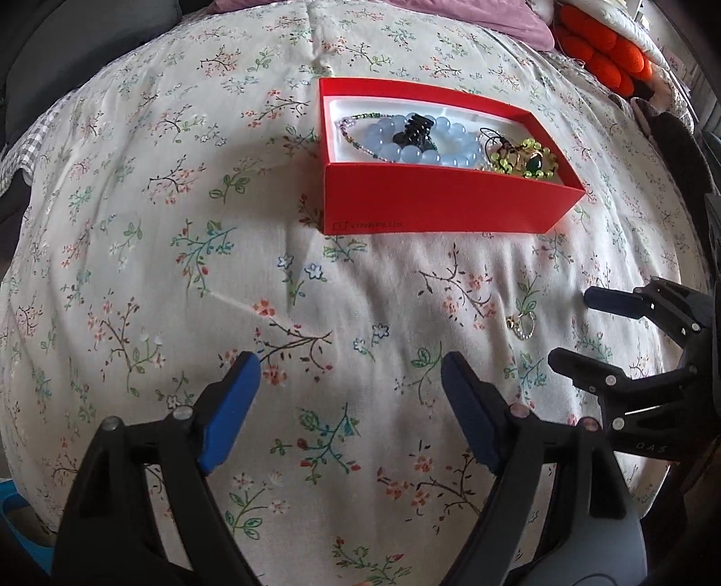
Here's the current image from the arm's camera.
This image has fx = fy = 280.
The estimated depth of the spot at pixel (x=255, y=233) from the camera is 0.154 m.
The estimated depth of the spot at pixel (x=495, y=401) from the camera is 0.076 m.
Between the spot at pixel (x=534, y=231) and the spot at pixel (x=234, y=419), the lens is nearest to the spot at pixel (x=234, y=419).
The photo places the spot at pixel (x=385, y=400) at a depth of 0.130 m.
From the lens, the spot at pixel (x=467, y=398) is about 0.085 m away.
